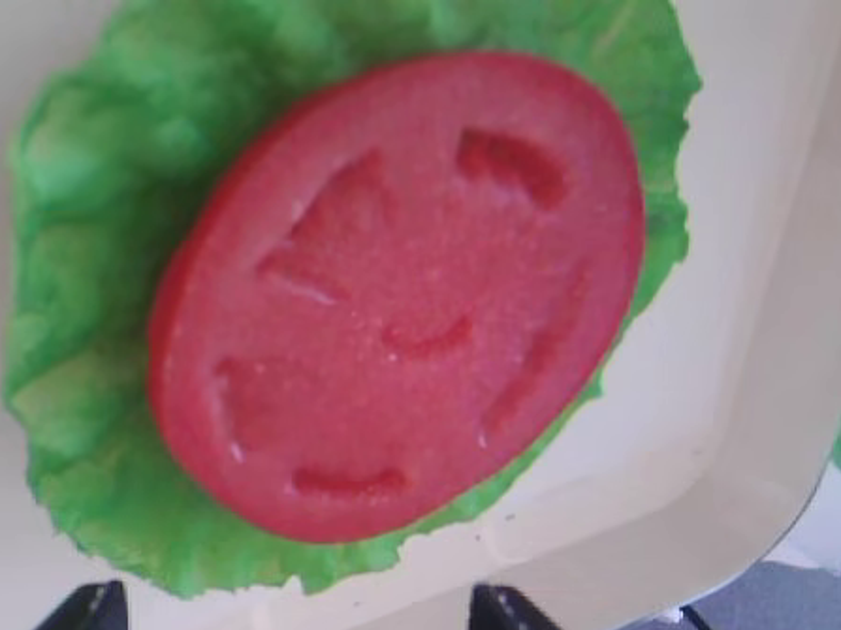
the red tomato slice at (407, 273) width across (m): 0.080
